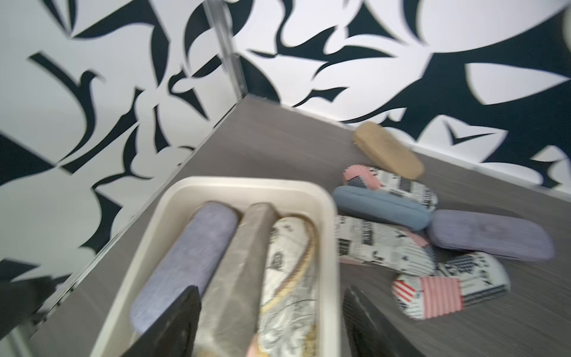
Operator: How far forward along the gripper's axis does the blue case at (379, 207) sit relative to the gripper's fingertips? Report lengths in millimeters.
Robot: 226 mm in the pointing direction.
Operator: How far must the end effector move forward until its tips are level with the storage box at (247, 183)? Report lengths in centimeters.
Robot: About 18 cm, forward only.
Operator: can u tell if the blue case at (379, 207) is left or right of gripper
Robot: I'd say right.
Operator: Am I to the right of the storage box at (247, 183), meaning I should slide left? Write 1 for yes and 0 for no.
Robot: 1
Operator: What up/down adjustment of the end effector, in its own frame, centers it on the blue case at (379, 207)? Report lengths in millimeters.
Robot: In gripper coordinates, the vertical correction needed to align with the blue case at (379, 207) is 104 mm down.
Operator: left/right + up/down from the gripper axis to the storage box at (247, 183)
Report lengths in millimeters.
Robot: The gripper should go 39 mm to the left and 37 mm down.
